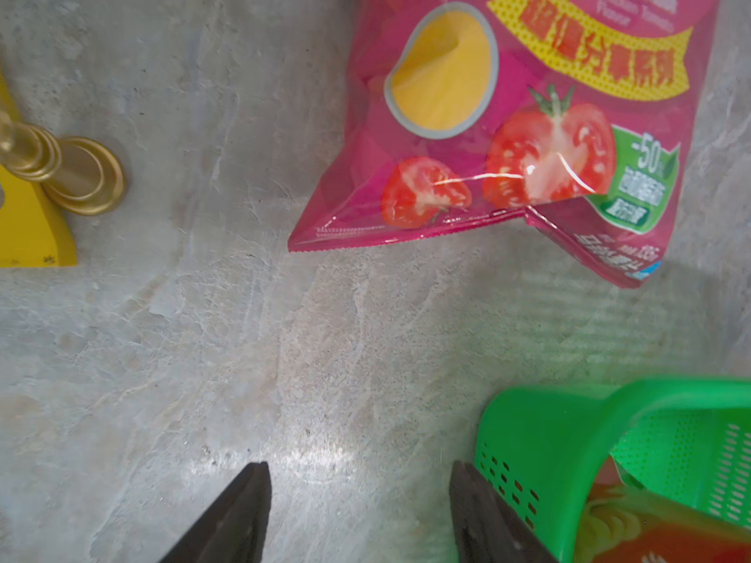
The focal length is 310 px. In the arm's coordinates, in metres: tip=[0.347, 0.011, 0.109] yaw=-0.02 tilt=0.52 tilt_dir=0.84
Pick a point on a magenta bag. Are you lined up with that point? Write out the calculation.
Magenta bag: at (509, 121)
Where the gripper would land: (305, 372)
Error right in the image ≈ 0.059 m
Error up in the image ≈ 0.106 m
Image right, in the arm's axes = (cos(yaw), sin(yaw)) = (cos(-0.02), sin(-0.02)) = (1.000, -0.020)
Image up, in the arm's axes = (-sin(yaw), cos(yaw)) = (0.020, 1.000)
Move = error right × image right + error up × image up = 0.059 × (1.000, -0.020) + 0.106 × (0.020, 1.000) = (0.061, 0.105) m
Goal = tip + move = (0.347, 0.011) + (0.061, 0.105) = (0.408, 0.116) m
Length of the move = √(0.061² + 0.105²) = 0.121 m
Lined up (within 0.02 m)? 0.121 ≥ 0.02, so no
